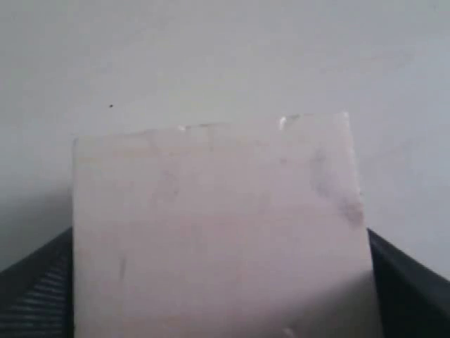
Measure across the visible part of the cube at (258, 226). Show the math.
Real size: about 6.8 cm
Edges: (73, 228), (365, 225)
Apparent size = sqrt((365 - 73)^2 + (228 - 225)^2) = 292 px
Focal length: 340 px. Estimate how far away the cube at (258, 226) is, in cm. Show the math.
Distance = focal length * real size / apparent size = 340 * 6.8 / 292 = 7.9 cm
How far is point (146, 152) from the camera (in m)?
0.085
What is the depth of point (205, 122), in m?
0.180
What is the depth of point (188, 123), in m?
0.180
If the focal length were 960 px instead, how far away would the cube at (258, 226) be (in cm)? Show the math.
Distance = focal length * real size / apparent size = 960 * 6.8 / 292 = 22.4 cm
